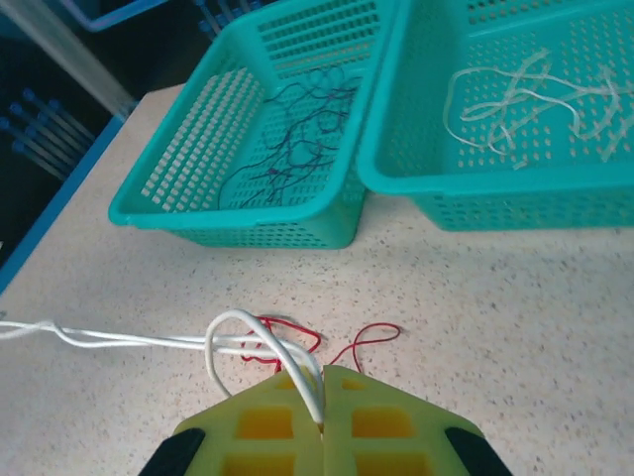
Which sits further from the lens, point (451, 237) or point (363, 140)?
Point (451, 237)

Check: point (43, 421) nearer than 100cm to camera? Answer yes or no.
Yes

depth check: point (601, 113) beyond point (271, 105)? Answer yes or no.
No

Point (138, 74) further away than point (365, 237)? Answer yes or no.
Yes

Compute the norm of the vector from point (43, 421) to point (601, 113). Give it in centimeters.
62.7cm

Point (451, 237) and point (365, 237): distance, in centimeters?
7.9cm

